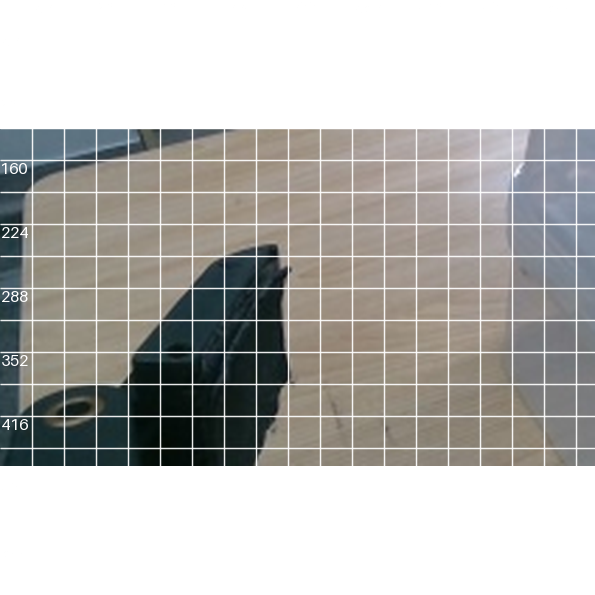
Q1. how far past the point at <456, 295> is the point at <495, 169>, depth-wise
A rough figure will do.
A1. 7 centimetres

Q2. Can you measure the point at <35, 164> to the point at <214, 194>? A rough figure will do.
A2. 118 centimetres

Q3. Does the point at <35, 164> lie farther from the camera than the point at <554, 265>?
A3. yes

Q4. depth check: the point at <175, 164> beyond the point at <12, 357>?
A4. no

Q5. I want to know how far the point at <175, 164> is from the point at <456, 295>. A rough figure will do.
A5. 25 centimetres

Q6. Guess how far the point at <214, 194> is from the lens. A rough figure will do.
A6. 45 centimetres

